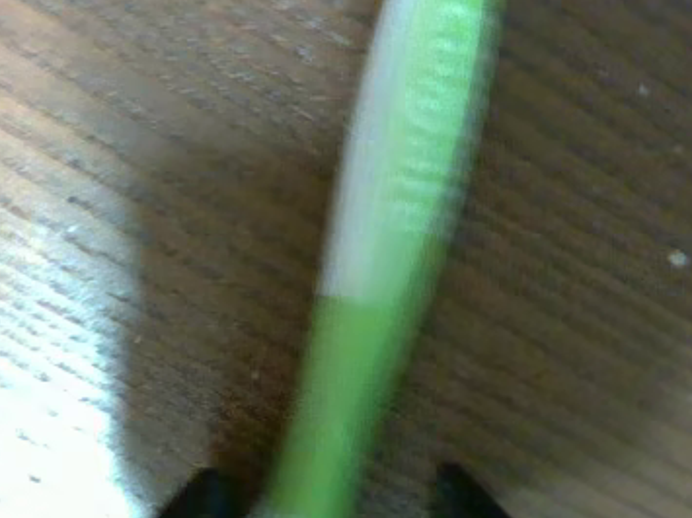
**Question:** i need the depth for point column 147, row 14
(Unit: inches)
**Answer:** 3.2 in

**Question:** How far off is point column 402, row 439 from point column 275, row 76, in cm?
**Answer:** 5.5 cm

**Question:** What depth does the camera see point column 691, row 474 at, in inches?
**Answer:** 3.8 in

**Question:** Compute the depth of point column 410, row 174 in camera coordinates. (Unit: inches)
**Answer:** 3.2 in

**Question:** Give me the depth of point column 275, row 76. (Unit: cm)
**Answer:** 8.3 cm

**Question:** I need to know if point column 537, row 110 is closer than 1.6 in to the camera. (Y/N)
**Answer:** N

